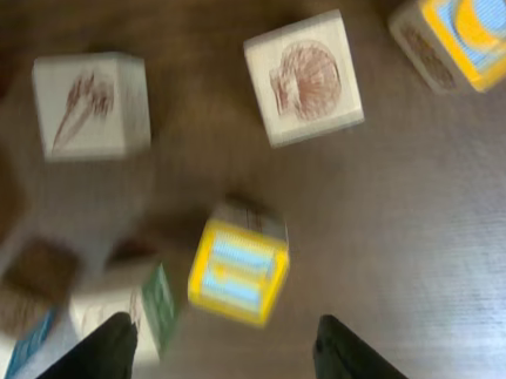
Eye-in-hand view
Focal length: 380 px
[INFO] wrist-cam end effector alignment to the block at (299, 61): 23 mm to the right and 60 mm up
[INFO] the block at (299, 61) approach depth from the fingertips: 48 mm
